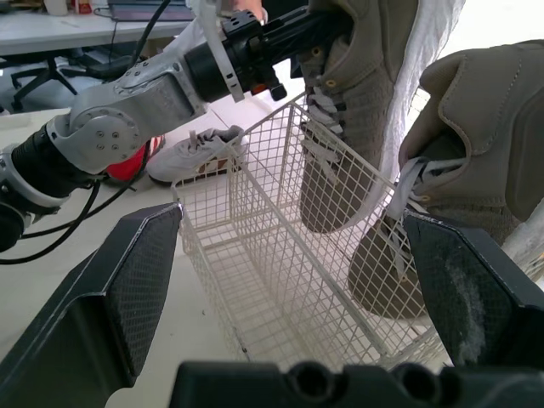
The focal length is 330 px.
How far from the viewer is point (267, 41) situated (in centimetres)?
24.5

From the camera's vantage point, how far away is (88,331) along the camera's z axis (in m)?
0.059

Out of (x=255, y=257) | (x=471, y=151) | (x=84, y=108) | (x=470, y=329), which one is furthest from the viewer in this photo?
(x=255, y=257)

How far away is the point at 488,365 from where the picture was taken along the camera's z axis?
0.211 feet

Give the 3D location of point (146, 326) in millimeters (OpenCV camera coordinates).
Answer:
(-28, 28, 74)

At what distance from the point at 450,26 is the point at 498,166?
0.456ft

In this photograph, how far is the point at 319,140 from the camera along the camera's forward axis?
0.310m

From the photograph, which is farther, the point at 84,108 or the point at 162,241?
the point at 84,108

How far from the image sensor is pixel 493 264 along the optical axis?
2.58 inches

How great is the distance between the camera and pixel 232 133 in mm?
505

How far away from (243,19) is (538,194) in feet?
0.717

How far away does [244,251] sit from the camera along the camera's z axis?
16.62 inches

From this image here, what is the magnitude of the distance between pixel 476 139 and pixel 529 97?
1.04 inches

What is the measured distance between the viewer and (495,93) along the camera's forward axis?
15.0cm

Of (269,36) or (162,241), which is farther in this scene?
(269,36)

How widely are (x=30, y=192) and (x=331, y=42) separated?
0.854 ft

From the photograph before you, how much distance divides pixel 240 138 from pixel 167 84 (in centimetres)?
8.4

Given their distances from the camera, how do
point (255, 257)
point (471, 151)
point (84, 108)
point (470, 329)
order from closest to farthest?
1. point (470, 329)
2. point (471, 151)
3. point (84, 108)
4. point (255, 257)

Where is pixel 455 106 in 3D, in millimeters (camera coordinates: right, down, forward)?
(89, -46, 159)

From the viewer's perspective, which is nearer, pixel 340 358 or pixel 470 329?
pixel 470 329

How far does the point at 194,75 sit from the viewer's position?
0.247 m

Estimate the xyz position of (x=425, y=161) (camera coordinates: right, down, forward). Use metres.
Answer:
(0.093, -0.025, 0.200)

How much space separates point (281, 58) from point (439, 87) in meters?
0.125
